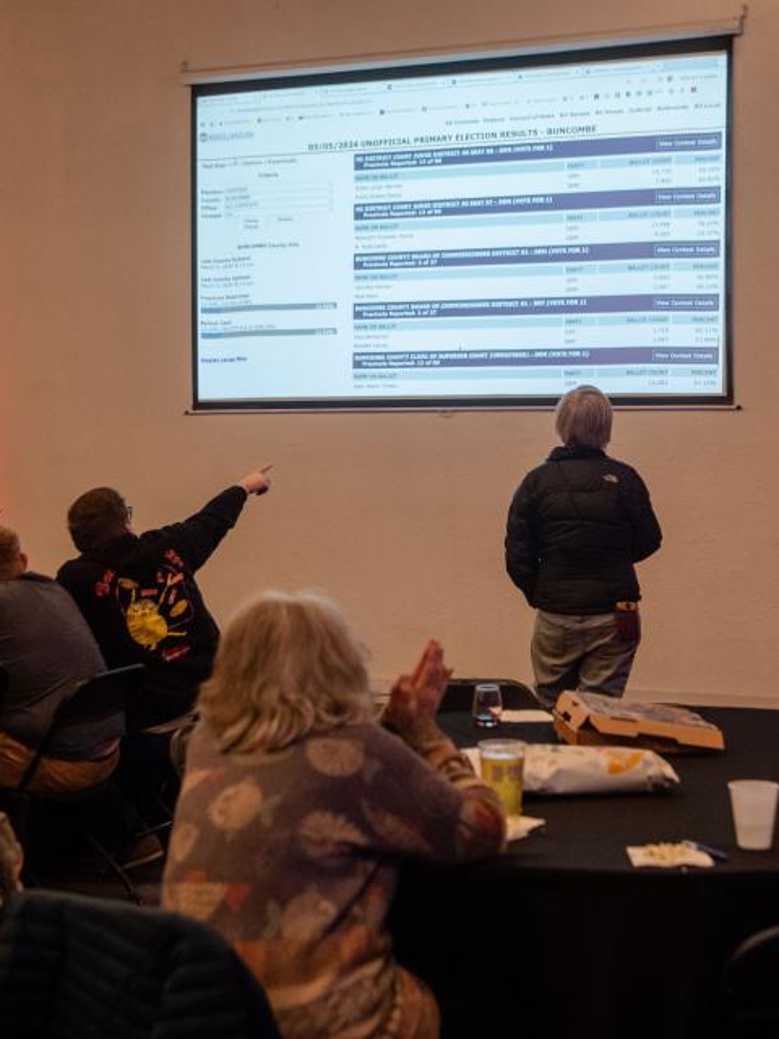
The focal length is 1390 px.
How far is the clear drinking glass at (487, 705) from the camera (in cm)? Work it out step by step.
Edges: (488, 682), (488, 728)
True span ≈ 10.3 cm
Span in the image = 728 - 682 = 46 px
Depth = focal length · true span / span in the image = 1390 · 10.3 / 46 = 311.2 cm
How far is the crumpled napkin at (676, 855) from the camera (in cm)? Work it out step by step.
Edges: (626, 855), (712, 855)
True span ≈ 12.9 cm
Span in the image = 712 - 626 = 86 px
Depth = focal length · true span / span in the image = 1390 · 12.9 / 86 = 208.5 cm
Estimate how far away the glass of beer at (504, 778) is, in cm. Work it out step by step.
Edges: (508, 739), (508, 817)
True span ≈ 12.9 cm
Span in the image = 817 - 739 = 78 px
Depth = focal length · true span / span in the image = 1390 · 12.9 / 78 = 229.9 cm
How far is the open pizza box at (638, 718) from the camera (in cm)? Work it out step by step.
Edges: (552, 716), (723, 733)
True span ≈ 34.4 cm
Span in the image = √((723 - 552)² + (733 - 716)²) = 172 px
Depth = focal length · true span / span in the image = 1390 · 34.4 / 172 = 278.0 cm
